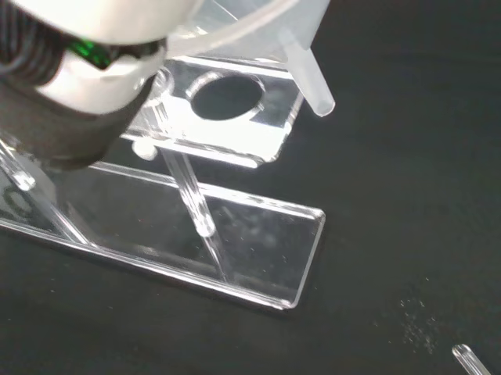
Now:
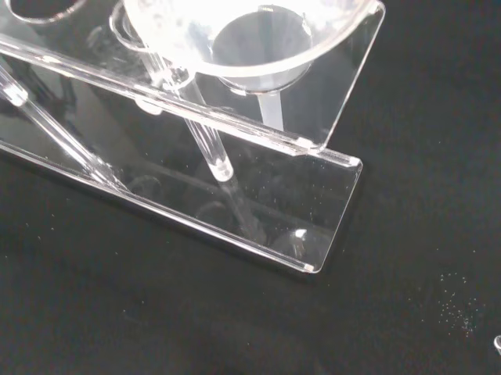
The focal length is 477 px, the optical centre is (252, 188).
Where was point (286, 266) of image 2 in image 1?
[265, 306]
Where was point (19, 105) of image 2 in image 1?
[26, 189]
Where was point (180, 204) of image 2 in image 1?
[168, 260]
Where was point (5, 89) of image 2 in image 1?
[15, 175]
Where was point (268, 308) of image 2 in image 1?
[251, 344]
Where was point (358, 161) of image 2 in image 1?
[321, 212]
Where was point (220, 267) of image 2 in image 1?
[205, 311]
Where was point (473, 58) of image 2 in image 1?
[408, 128]
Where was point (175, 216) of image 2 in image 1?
[164, 271]
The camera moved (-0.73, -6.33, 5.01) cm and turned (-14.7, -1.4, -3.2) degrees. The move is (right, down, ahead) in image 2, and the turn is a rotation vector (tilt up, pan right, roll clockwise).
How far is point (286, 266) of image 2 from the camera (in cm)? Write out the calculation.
In image 1: (265, 306)
Lens distortion: small
With the camera's turn undone = (265, 306) rotated by (14.7, 1.4, 3.2) degrees = (273, 182)
Parallax in y = 182 - 266 = -84 px
Pixels from centre = 182 - 188 = -6 px
Depth = (focal length * move down - pixels from centre * move ahead) / parallax = (477 * (-6.33) - (-6) * 5.01) / (-84) = (-3019.41 - (-30.06)) / (-84) = -2989.35 / (-84) = 35.6 cm
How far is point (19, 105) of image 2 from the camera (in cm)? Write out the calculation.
In image 1: (26, 189)
Lens distortion: small
With the camera's turn undone = (26, 189) rotated by (14.7, 1.4, 3.2) degrees = (36, 52)
Parallax in y = 52 - 105 = -53 px
Pixels from centre = 52 - 188 = -136 px
Depth = (focal length * move down - pixels from centre * move ahead) / parallax = (477 * (-6.33) - (-136) * 5.01) / (-53) = (-3019.41 - (-681.36)) / (-53) = -2338.05 / (-53) = 44.1 cm
